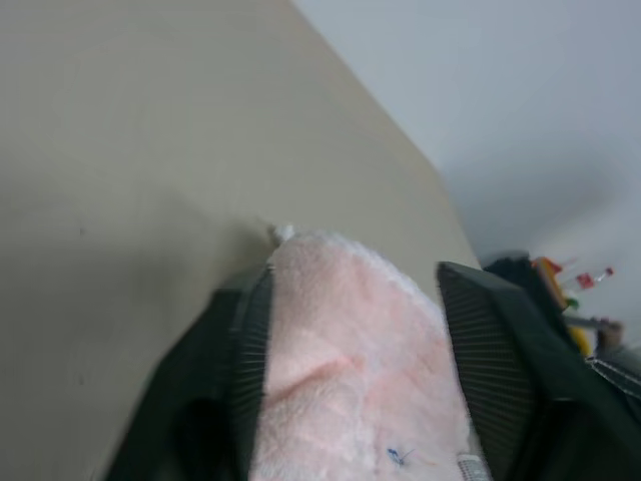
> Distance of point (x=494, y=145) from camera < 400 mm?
no
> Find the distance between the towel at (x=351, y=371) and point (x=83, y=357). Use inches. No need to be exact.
4 in
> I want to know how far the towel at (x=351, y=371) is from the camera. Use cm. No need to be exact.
18 cm
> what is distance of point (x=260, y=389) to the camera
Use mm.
79 mm
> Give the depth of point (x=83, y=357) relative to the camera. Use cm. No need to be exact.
12 cm
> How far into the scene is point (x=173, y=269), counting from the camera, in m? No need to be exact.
0.17 m
